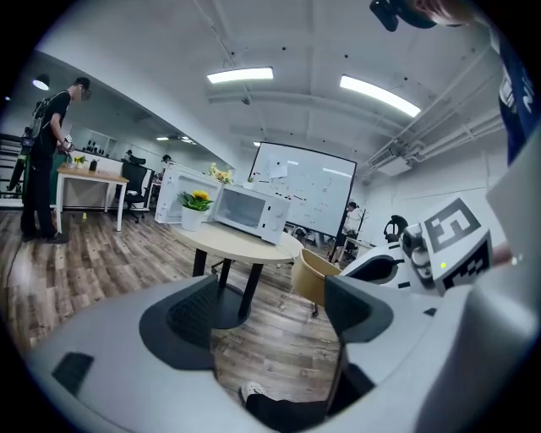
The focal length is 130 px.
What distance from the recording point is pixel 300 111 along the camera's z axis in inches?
105.98

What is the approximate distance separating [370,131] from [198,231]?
3.98m

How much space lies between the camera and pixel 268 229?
27.01 inches

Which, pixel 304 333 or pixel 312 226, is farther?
pixel 312 226

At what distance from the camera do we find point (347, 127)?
261.4 centimetres

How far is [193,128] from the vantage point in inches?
113.69

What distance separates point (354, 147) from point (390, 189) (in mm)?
1674

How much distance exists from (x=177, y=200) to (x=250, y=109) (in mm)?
3908

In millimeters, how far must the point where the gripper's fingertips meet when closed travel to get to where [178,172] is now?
552

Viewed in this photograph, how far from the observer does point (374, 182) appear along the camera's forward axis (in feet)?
12.77

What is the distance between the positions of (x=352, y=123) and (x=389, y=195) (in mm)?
2331

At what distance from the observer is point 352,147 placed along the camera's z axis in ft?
10.73

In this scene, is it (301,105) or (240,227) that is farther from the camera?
(301,105)

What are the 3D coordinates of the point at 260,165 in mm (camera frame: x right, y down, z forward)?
(-144, -633, 1513)

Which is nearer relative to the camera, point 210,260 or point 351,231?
point 210,260

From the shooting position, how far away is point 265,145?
150.7 cm

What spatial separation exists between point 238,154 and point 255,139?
1.06 meters

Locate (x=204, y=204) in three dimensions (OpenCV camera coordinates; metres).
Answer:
(-0.298, -0.053, 0.518)

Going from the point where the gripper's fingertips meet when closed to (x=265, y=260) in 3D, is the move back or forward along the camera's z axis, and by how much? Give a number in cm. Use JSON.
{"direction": "forward", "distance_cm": 38.5}

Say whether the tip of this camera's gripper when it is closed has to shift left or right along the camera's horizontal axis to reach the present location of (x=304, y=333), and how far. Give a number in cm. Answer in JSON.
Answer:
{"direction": "right", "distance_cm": 27.1}

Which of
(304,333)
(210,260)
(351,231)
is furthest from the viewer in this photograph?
(351,231)

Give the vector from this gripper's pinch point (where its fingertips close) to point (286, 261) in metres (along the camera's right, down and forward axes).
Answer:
(0.059, 0.155, 0.455)

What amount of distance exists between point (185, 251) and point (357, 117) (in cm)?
416.6

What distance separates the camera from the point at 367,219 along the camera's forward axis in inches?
152.47

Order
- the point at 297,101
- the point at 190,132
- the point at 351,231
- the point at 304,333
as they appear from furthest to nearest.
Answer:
the point at 351,231, the point at 190,132, the point at 297,101, the point at 304,333

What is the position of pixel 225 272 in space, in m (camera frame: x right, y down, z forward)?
(-0.457, 0.548, 1.141)

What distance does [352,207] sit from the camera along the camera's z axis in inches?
132.84
